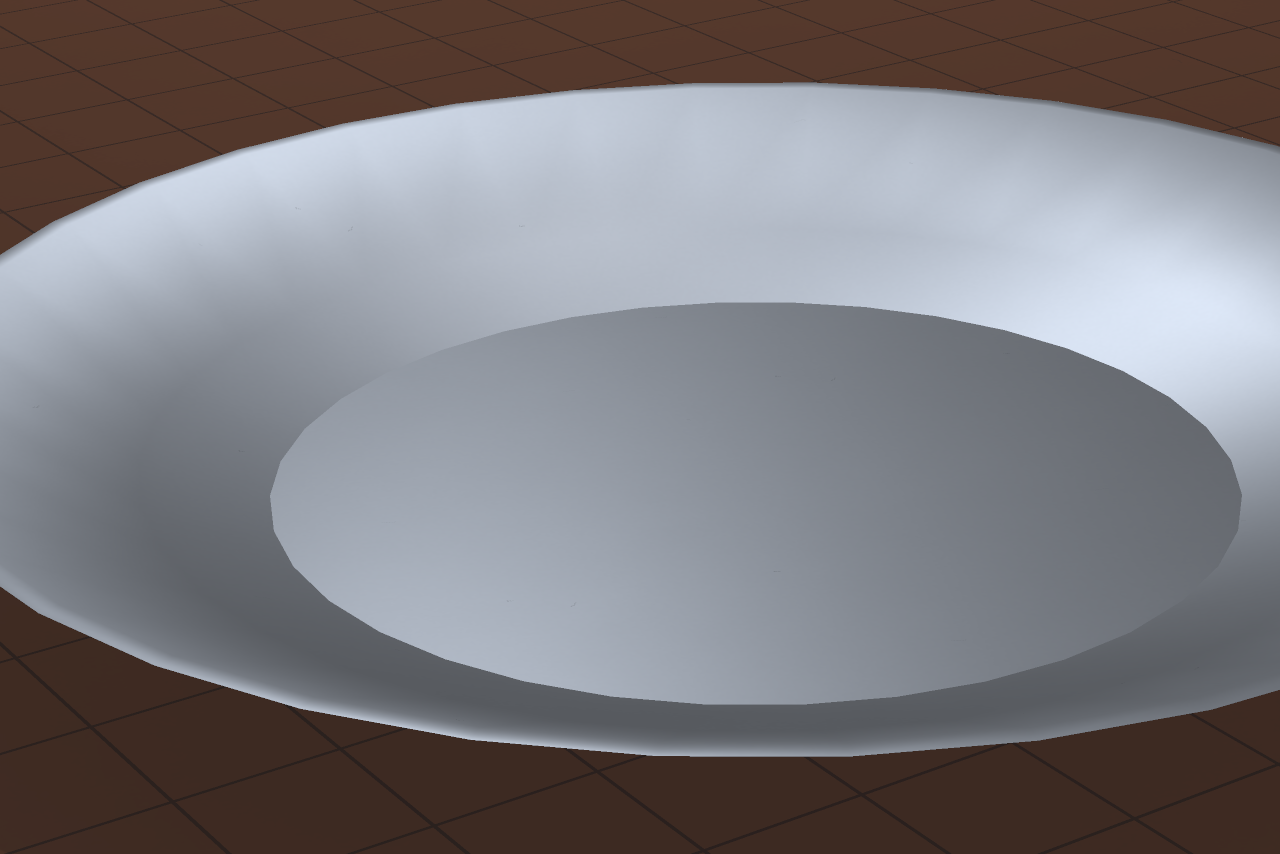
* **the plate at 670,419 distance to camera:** 50.1 centimeters.
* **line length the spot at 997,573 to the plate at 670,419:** 6.8 centimeters.
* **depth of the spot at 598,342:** 53.0 centimeters.
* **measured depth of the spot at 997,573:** 45.3 centimeters.
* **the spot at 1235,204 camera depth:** 53.9 centimeters.
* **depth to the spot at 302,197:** 54.8 centimeters.
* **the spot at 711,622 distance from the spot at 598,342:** 9.8 centimeters.
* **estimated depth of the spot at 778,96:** 57.8 centimeters.
